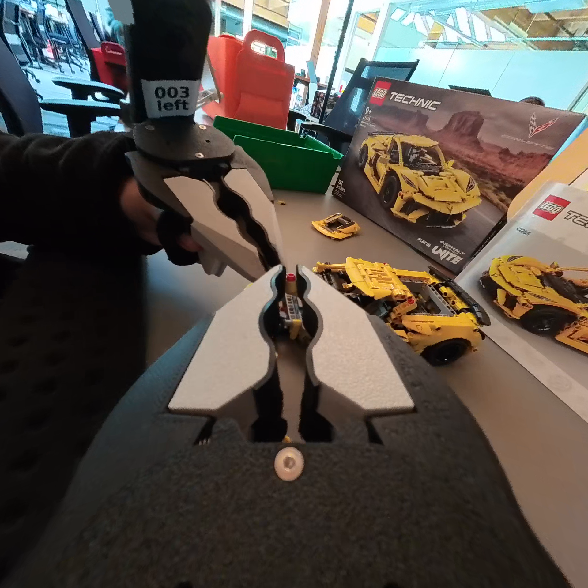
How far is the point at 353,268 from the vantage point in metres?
0.27

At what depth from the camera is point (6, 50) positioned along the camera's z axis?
0.84 meters

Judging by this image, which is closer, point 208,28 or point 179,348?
point 179,348

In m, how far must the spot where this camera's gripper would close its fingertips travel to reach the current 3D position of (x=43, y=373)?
0.18

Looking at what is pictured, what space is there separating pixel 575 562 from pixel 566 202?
0.34m

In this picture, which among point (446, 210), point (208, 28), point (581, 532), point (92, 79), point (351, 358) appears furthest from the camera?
point (92, 79)

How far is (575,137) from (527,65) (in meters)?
4.46

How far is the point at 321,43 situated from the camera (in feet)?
14.15

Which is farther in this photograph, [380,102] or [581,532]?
[380,102]

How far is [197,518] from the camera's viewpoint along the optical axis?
0.04 metres

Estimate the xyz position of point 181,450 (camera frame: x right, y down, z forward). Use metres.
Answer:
(-0.025, 0.035, 0.055)

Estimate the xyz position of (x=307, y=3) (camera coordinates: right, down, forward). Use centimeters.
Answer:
(25.5, -532.3, 452.1)

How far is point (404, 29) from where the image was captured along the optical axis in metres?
4.48

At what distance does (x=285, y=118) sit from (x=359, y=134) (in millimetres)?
650

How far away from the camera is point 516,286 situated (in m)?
0.33

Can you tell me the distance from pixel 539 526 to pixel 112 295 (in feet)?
1.27

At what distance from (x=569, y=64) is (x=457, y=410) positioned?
4.78 m

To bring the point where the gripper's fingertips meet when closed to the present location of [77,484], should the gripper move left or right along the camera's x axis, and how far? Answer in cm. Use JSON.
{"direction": "left", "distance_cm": 4.3}

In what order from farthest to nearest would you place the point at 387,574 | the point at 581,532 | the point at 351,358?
the point at 581,532, the point at 351,358, the point at 387,574

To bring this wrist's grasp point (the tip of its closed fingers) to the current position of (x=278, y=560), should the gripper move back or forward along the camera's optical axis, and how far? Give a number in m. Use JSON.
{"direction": "back", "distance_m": 0.114}

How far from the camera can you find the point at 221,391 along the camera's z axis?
0.07m

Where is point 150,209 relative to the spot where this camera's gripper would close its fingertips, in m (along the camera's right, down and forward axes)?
(-0.120, -0.055, 0.055)

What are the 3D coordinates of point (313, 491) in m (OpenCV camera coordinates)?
(0.004, 0.037, 0.046)

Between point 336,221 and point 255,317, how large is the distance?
47.6 centimetres

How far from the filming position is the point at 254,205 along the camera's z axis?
176mm

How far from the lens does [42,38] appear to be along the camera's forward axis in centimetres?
354.3
